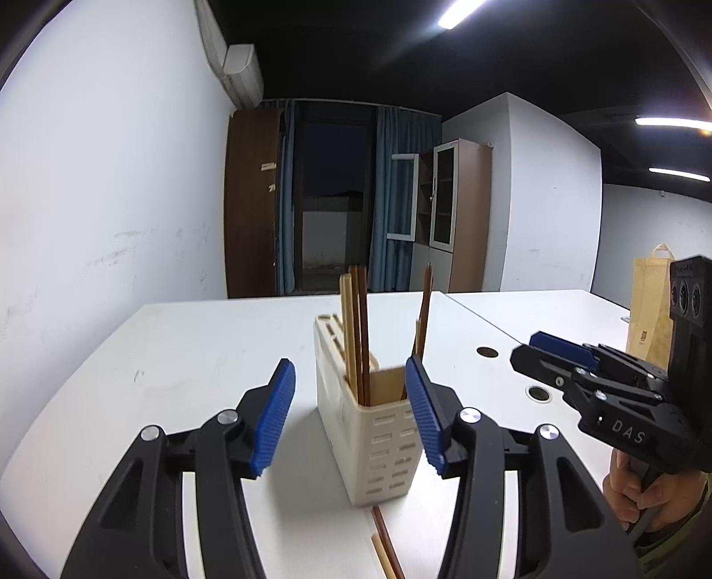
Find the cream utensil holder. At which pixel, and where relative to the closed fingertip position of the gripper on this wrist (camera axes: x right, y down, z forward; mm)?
(370, 428), offset (14, 73, 79)

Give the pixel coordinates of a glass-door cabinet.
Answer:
(449, 214)

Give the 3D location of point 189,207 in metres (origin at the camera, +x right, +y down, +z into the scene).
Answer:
(-0.974, -0.547, 1.354)

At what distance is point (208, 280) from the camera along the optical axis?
1772 mm

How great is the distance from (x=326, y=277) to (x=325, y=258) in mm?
255

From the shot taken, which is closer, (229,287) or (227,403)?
(227,403)

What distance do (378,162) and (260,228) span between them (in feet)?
5.493

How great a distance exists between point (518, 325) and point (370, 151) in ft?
9.836

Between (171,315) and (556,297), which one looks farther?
(556,297)

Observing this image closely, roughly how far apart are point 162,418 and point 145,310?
62.6cm

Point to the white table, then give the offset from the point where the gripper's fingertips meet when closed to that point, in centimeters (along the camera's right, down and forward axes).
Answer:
[178, 356], offset (-40.7, 10.0, 40.3)

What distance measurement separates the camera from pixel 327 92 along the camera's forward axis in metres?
2.522

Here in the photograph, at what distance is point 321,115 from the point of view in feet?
9.223

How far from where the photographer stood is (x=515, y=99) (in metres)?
1.660

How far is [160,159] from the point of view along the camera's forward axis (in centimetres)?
90.8

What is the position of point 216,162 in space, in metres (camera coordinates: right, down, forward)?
(-1.058, -1.062, 1.741)

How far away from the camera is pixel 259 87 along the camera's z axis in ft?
6.370

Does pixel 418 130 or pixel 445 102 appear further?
pixel 418 130

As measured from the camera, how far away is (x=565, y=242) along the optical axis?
85.07 inches

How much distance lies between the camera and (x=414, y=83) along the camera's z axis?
7.253ft
